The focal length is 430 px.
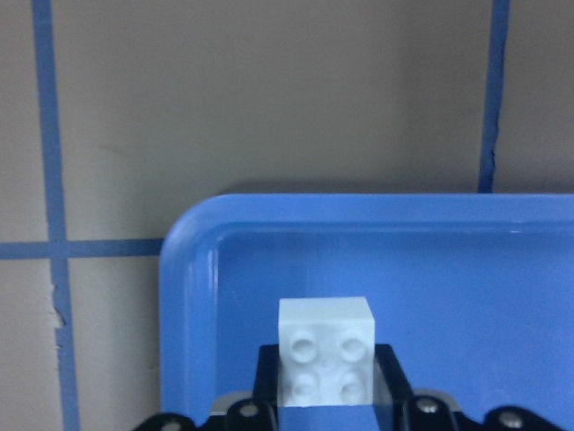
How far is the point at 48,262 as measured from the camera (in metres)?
0.238

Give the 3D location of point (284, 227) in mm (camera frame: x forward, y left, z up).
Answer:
(239, 1, -7)

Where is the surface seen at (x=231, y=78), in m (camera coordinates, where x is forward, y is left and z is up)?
(0.229, 0.030, 0.073)

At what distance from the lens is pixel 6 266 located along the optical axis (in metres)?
0.237

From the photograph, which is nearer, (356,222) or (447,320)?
(356,222)

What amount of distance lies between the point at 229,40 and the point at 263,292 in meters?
0.139

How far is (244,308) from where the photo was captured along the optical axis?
245mm

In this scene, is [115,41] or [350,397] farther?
[115,41]

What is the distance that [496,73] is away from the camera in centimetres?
23.5

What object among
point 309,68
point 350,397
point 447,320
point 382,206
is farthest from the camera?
point 447,320

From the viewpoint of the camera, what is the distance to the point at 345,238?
0.242 metres

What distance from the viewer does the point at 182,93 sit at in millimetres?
229

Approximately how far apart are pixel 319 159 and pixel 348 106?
3.3 centimetres

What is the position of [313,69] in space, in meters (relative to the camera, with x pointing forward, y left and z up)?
(0.230, -0.014, 0.079)

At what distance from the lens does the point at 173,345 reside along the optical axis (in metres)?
0.216

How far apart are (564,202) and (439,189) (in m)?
0.061

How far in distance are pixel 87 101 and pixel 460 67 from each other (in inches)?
7.94

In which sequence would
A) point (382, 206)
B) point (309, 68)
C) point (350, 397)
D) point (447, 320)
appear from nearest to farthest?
point (350, 397)
point (382, 206)
point (309, 68)
point (447, 320)

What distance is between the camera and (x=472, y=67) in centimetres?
23.4

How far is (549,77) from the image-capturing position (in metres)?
0.237

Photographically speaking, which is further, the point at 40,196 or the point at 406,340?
the point at 406,340

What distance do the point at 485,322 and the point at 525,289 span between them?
3.1 cm

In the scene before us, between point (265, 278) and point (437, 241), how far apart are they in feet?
0.333
